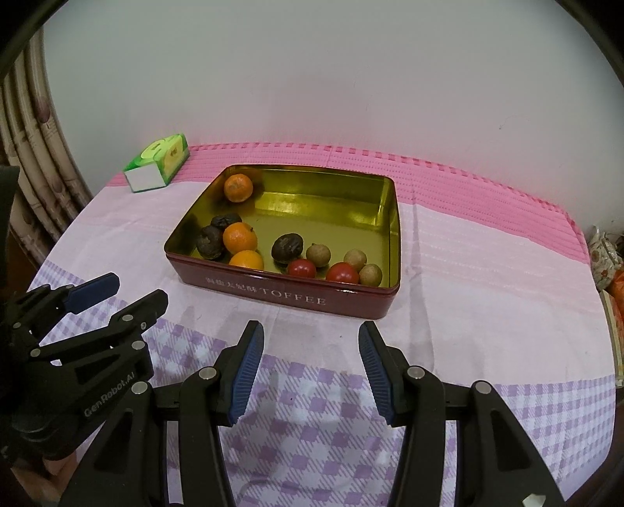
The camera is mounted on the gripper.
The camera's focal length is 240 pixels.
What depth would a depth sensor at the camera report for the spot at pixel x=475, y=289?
The depth of the spot at pixel x=475, y=289 is 23.6 cm.
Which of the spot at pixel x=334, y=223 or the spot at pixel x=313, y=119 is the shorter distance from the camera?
Comparing the spot at pixel x=334, y=223 and the spot at pixel x=313, y=119, the smaller distance from the camera belongs to the spot at pixel x=334, y=223.
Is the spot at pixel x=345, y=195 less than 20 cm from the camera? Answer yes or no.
no
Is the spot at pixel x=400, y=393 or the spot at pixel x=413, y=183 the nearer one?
From the camera's viewpoint, the closer of the spot at pixel x=400, y=393 and the spot at pixel x=413, y=183 is the spot at pixel x=400, y=393.
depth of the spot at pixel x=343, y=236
The camera is separated from the spot at pixel x=343, y=236 by 29.0 cm.
